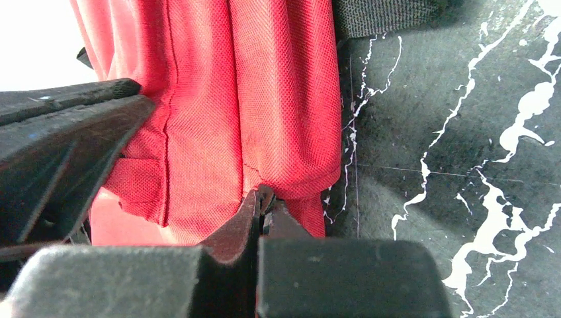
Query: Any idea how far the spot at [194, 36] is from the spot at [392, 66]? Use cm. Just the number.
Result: 9.9
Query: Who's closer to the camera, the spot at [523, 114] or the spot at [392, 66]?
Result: spot at [523, 114]
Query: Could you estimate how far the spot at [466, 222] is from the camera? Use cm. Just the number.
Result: 14.0
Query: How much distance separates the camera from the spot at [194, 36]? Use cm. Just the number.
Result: 13.6
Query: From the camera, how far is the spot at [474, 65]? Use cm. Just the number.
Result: 12.1
